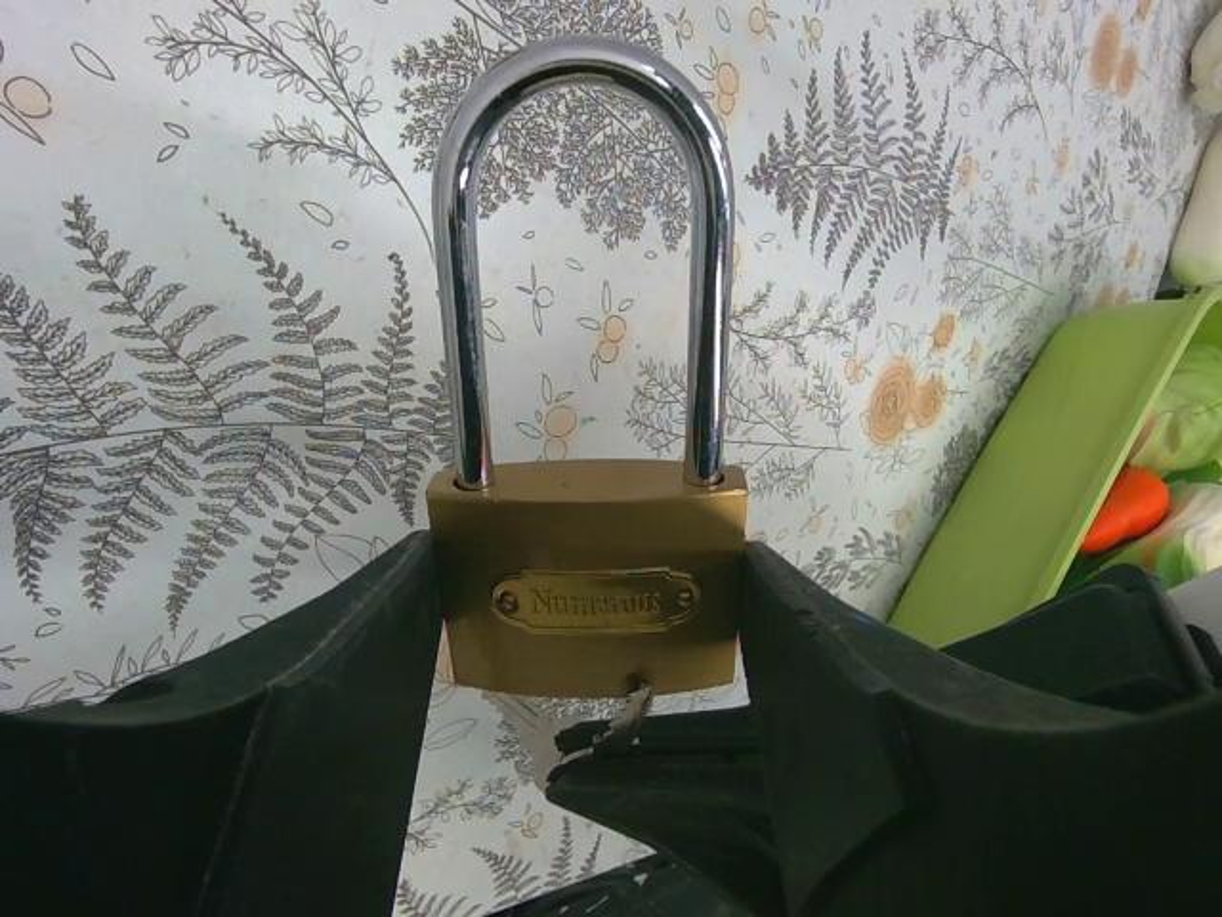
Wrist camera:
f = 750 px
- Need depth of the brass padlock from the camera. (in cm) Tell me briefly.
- About 13.4 cm from the camera.
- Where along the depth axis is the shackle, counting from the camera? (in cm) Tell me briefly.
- The camera is 10.2 cm from the shackle.
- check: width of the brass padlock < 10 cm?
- yes
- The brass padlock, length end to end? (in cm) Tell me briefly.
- Roughly 11.1 cm at its longest.
